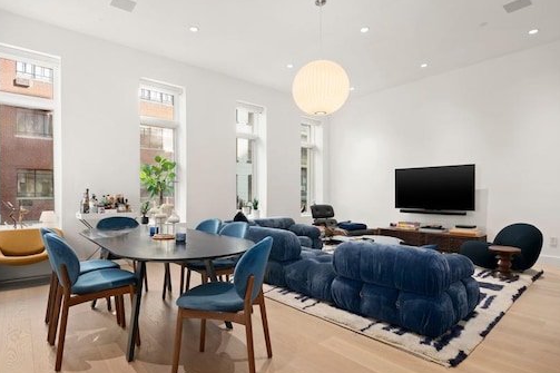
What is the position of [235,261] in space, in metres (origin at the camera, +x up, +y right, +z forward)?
(-0.69, -0.41, 2.95)

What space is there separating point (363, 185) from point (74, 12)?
20.1 ft

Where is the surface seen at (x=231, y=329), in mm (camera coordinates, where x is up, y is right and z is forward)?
(-1156, -398, 2566)

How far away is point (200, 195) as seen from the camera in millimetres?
5813

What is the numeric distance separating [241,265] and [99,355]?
127 centimetres

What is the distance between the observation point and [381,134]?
7.26 meters

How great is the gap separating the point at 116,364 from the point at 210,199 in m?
4.06

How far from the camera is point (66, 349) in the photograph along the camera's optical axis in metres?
2.18

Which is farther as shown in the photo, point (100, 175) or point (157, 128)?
point (157, 128)

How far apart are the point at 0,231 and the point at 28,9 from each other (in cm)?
277

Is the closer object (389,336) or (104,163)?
(389,336)

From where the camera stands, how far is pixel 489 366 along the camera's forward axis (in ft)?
6.71

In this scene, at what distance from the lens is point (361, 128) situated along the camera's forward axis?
766cm

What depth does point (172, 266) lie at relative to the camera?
4.83 m

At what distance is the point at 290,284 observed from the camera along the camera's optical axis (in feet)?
11.4

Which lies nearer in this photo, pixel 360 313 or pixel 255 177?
pixel 360 313

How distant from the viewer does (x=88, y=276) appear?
89.0 inches

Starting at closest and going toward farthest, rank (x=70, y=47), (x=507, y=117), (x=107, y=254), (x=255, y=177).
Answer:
(x=107, y=254) → (x=70, y=47) → (x=507, y=117) → (x=255, y=177)

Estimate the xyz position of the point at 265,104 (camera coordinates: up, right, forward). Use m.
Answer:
(1.76, -0.32, 6.99)

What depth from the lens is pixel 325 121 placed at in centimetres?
834

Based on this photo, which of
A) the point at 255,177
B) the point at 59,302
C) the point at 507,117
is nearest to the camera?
the point at 59,302

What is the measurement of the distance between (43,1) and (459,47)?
18.9 ft

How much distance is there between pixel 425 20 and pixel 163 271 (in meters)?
4.96
